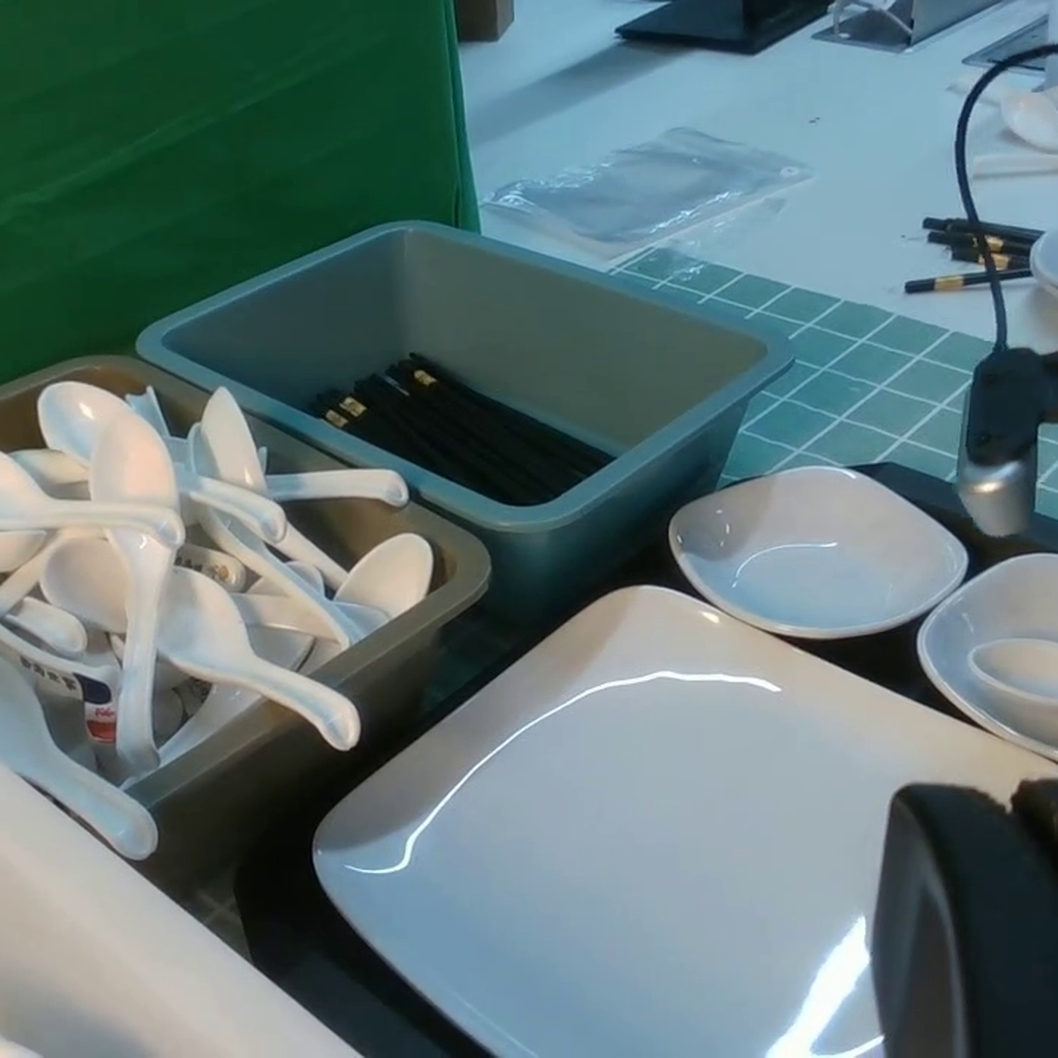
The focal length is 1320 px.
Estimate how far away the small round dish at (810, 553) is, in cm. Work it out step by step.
Actual span ≈ 13.6 cm
Edges: (673, 553), (964, 553)
Span in pixels = 964 - 673 = 291 px
Depth = focal length * actual span / span in pixels = 1320 * 13.6 / 291 = 61.7 cm
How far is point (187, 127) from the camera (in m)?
0.723
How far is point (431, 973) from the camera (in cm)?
47.2
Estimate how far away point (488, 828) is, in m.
0.530
